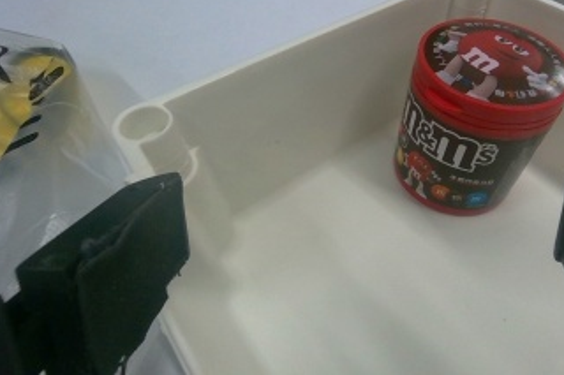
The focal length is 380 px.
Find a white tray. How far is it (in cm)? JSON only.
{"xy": [342, 282], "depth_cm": 17.2}
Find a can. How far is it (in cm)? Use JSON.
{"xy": [492, 74], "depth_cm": 14.8}
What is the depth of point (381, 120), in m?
0.224
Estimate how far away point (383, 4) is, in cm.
17.6
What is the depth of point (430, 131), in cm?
16.4
